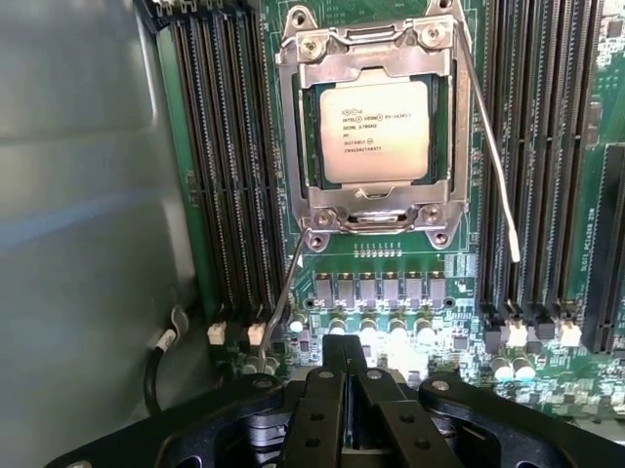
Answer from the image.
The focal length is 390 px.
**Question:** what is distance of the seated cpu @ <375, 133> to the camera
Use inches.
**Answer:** around 6.1in

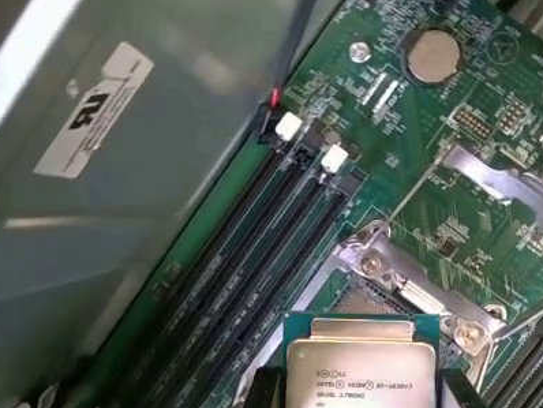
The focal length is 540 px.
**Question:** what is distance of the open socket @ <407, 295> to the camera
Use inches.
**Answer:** around 7.8in

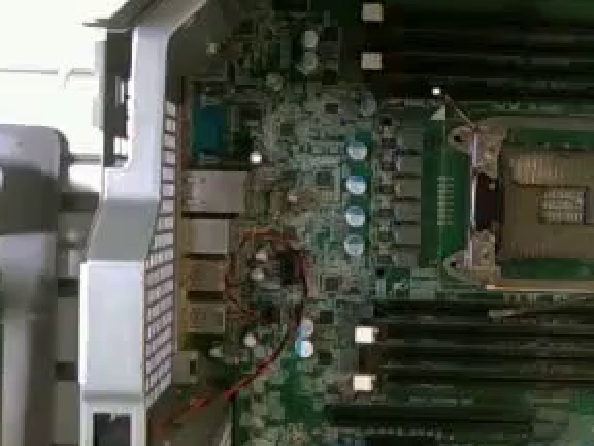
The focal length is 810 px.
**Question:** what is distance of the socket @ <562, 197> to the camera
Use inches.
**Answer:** around 13.7in

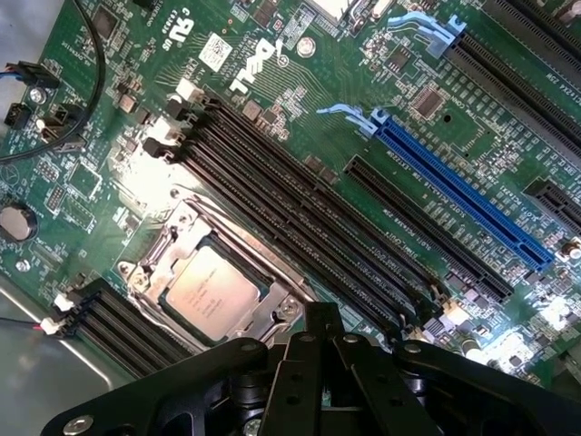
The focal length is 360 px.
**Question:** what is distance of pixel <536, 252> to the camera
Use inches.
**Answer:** around 5.7in

